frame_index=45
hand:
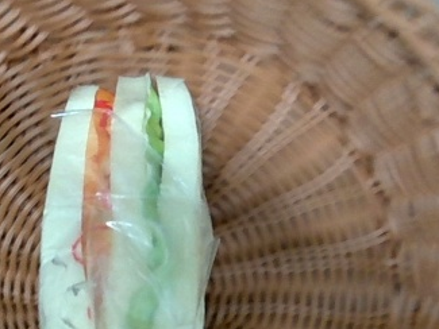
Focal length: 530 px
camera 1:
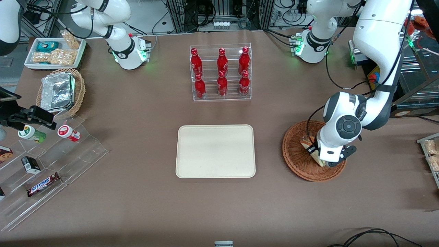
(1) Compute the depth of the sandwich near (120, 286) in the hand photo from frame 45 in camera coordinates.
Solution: 0.135 m
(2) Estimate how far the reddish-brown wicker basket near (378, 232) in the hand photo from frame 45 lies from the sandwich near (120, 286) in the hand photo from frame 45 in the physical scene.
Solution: 0.128 m
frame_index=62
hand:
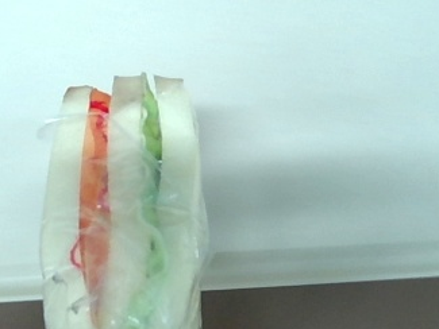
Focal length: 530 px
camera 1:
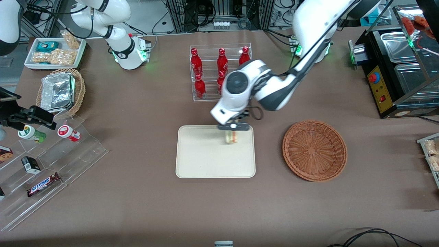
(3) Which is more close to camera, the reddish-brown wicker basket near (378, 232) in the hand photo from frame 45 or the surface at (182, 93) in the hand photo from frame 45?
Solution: the surface at (182, 93) in the hand photo from frame 45
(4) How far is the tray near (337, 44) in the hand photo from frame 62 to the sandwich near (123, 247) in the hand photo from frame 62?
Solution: 0.200 m
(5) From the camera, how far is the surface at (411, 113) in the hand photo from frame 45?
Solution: 0.197 m
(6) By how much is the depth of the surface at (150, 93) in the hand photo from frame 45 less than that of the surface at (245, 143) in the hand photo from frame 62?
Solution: 0.121 m
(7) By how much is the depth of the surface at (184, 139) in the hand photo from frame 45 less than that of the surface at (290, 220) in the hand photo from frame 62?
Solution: 0.139 m
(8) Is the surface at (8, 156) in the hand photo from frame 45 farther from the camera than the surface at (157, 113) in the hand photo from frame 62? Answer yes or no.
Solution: yes
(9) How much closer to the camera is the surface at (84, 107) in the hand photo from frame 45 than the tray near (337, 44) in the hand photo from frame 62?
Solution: 0.124 m
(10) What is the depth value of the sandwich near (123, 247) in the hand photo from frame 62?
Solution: 0.127 m
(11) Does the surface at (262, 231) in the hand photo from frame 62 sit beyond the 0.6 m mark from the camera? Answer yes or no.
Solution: no
